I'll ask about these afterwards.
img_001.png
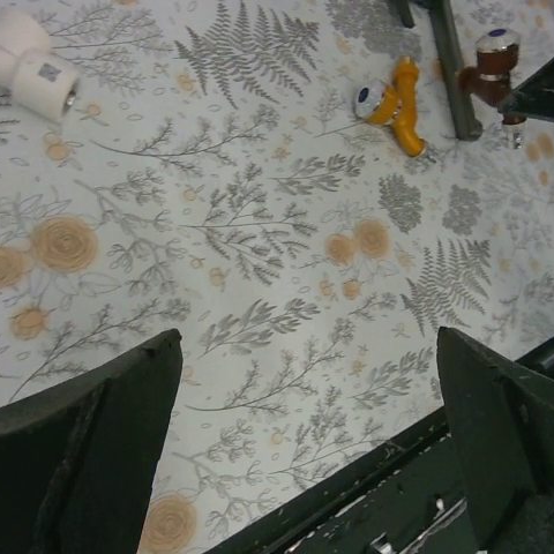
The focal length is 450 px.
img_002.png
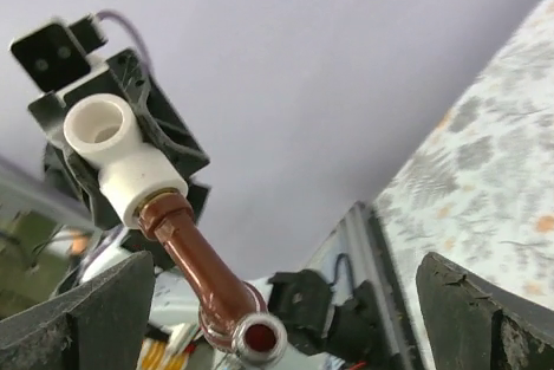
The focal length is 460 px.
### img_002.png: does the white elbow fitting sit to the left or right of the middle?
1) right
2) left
2

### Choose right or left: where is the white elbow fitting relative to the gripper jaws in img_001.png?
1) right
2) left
2

